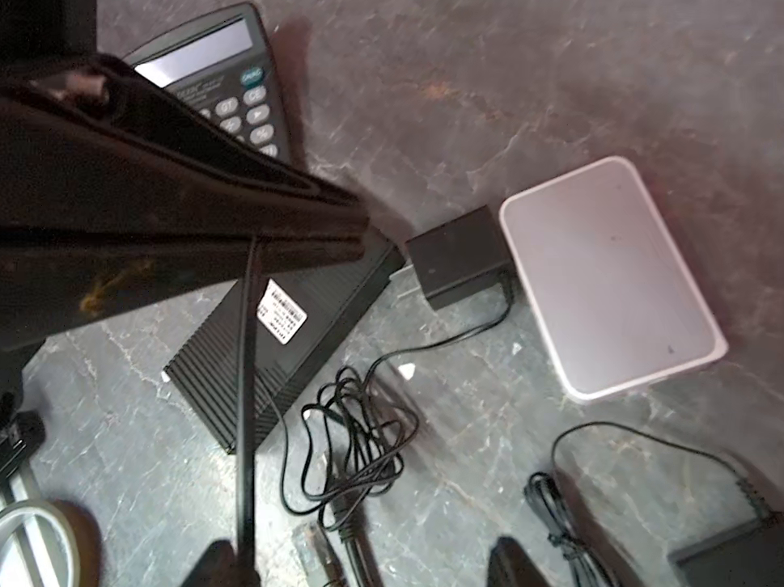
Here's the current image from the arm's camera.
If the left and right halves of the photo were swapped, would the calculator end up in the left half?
No.
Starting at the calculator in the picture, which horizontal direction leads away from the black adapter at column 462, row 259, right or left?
Left.
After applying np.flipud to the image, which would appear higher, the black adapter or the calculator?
The black adapter.
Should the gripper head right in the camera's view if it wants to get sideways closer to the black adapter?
Yes.
